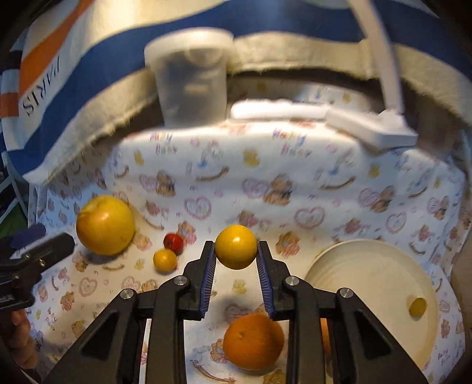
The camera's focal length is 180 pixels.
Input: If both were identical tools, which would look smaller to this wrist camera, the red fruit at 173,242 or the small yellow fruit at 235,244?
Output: the red fruit
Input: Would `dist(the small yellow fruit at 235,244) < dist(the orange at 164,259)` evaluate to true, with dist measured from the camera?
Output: yes
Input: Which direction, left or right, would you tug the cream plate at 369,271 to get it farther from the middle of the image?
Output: right
